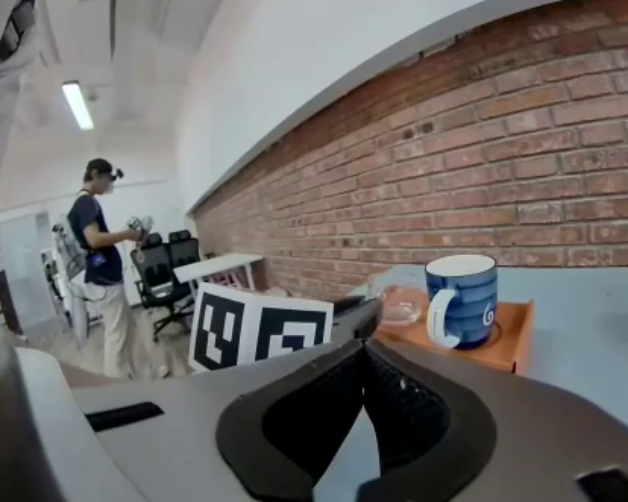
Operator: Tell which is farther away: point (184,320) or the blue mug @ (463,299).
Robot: Point (184,320)
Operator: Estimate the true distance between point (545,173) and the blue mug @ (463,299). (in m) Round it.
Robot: 0.48m
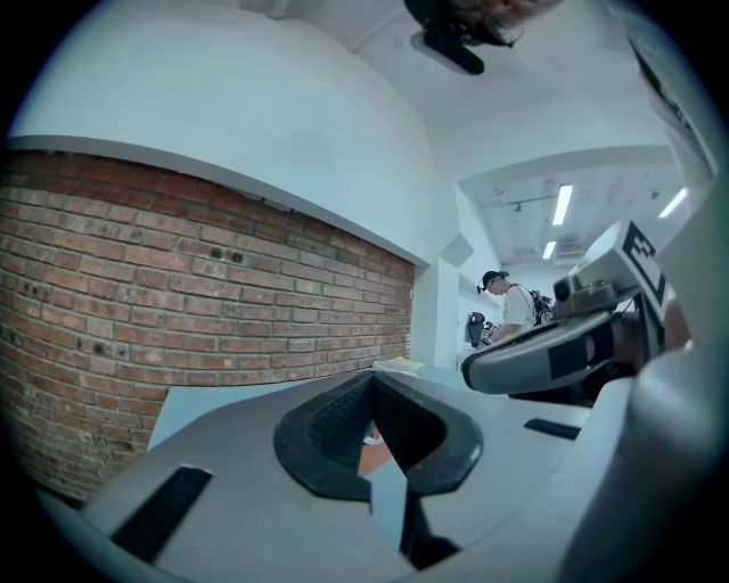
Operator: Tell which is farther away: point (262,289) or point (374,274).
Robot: Point (374,274)
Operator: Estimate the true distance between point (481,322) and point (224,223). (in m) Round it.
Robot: 2.83m
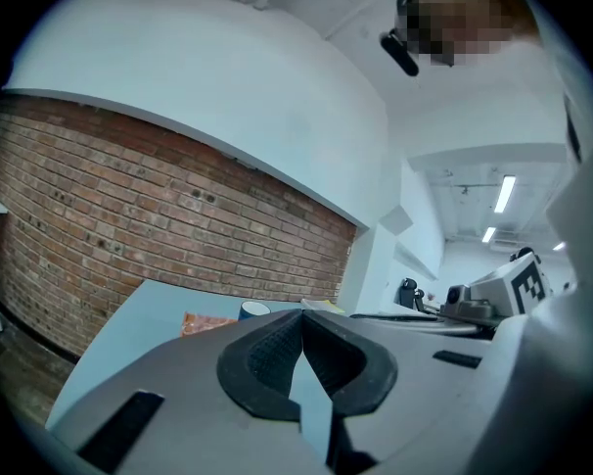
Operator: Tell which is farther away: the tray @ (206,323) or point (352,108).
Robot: Point (352,108)
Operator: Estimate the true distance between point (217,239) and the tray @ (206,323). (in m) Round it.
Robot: 0.43m
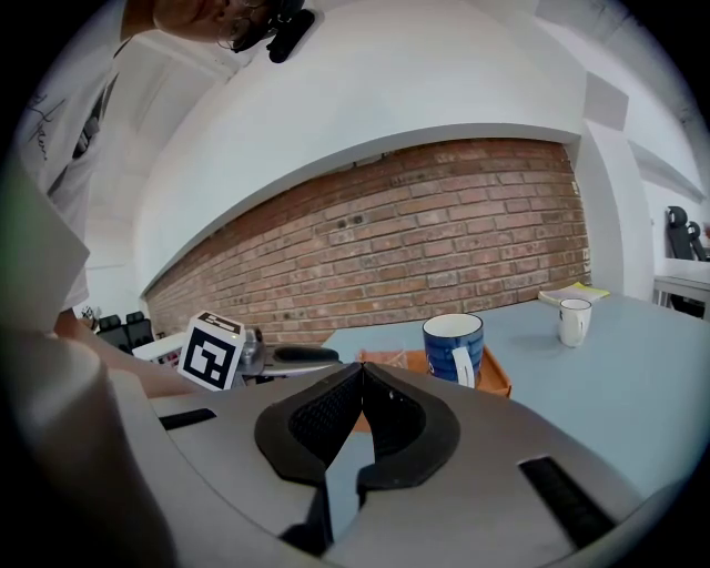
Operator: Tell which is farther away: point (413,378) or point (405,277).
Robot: Point (405,277)
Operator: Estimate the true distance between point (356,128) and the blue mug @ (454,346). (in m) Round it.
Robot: 0.68m
